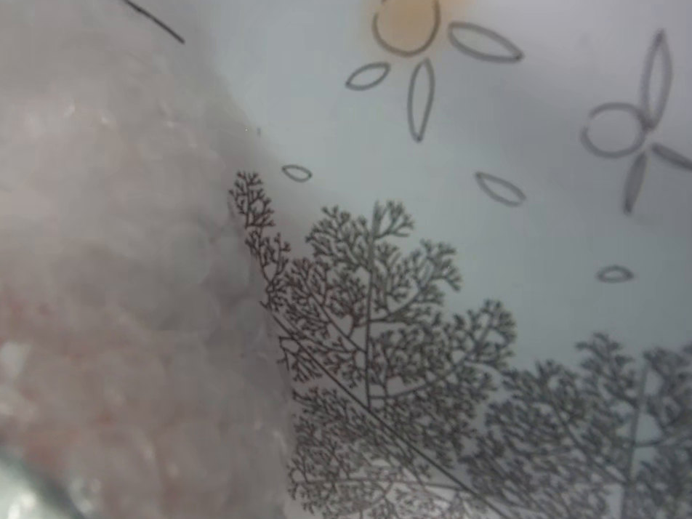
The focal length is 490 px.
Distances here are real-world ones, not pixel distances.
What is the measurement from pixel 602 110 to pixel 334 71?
0.121 ft

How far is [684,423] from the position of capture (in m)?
0.086

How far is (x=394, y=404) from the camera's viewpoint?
100 mm

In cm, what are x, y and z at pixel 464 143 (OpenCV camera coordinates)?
(1.7, -1.6, 8.1)

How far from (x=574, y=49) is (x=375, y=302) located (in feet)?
0.150

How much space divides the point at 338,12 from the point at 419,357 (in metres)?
0.057

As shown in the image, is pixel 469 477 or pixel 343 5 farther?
pixel 469 477

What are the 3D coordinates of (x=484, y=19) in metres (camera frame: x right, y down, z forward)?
(0.018, -0.031, 0.074)

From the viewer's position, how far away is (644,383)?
0.086 metres

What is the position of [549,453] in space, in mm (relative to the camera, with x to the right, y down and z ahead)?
(33, 31, 94)

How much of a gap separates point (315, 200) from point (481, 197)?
0.027 metres

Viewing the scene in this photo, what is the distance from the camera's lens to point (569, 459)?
0.307 feet

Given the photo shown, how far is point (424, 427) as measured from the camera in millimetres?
100

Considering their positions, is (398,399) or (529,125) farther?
(398,399)

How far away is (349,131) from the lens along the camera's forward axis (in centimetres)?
8.5

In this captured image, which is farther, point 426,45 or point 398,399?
point 398,399

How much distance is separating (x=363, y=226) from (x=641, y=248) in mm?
38

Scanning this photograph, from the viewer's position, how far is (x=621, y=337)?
8.4 cm

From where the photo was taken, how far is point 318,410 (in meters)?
0.106

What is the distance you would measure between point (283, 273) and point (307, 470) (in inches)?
1.79

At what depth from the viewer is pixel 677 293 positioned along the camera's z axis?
0.080 metres
